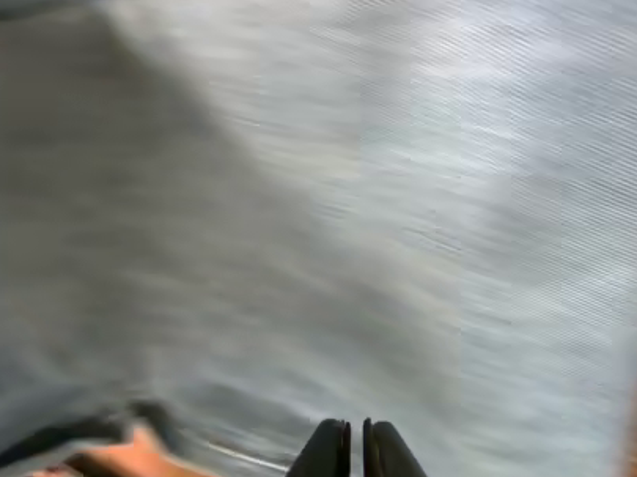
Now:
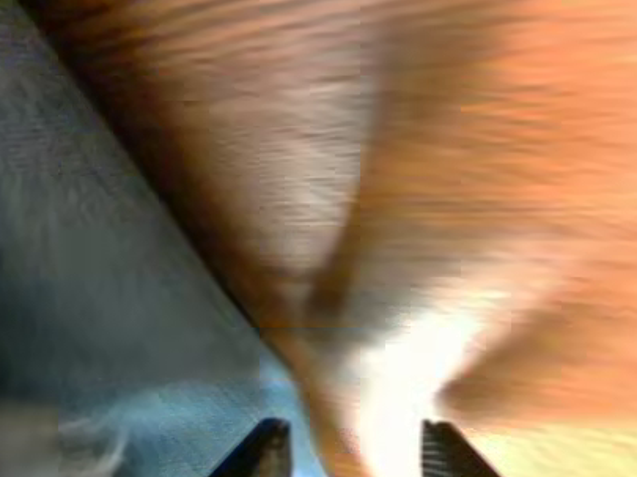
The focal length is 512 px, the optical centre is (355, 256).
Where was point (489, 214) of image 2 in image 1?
out of view
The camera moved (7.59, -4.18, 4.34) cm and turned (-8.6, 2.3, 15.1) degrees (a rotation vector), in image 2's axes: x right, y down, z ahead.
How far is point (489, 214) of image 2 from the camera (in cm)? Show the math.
In image 1: out of view, so can't triangulate
Depth: about 6.1 cm
